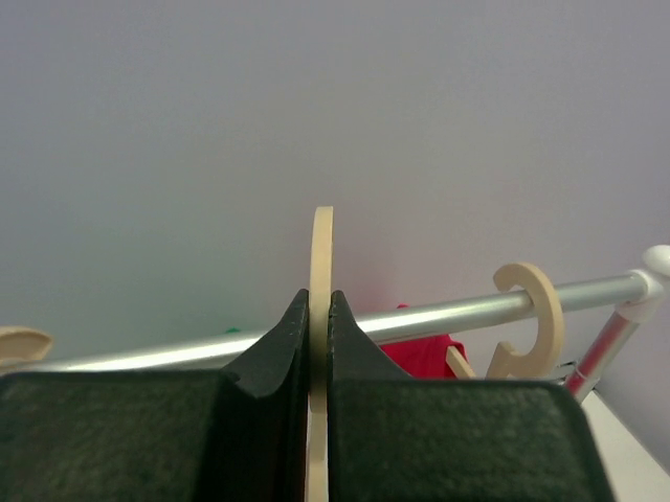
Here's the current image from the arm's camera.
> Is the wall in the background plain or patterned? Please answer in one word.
Plain
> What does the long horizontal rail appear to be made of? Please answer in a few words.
Shiny silver metal
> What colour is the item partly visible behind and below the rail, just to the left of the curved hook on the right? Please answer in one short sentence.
The item is red.
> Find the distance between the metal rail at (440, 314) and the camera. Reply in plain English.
Roughly 10 inches from the viewpoint.
